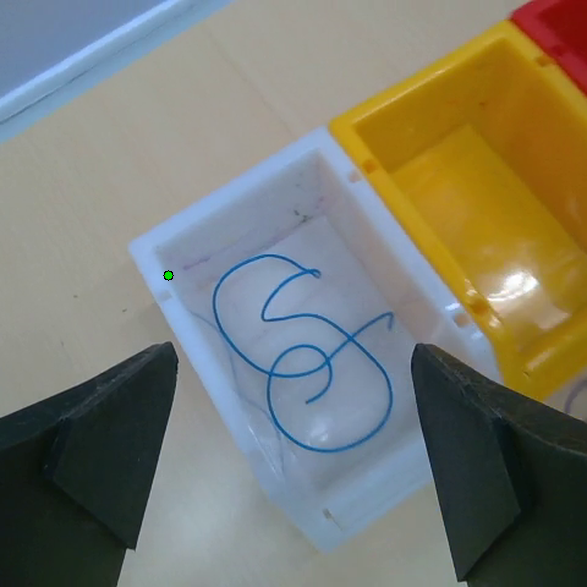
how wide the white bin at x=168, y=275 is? It measures about 118 millimetres.
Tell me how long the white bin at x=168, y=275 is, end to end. Looks like 185 millimetres.
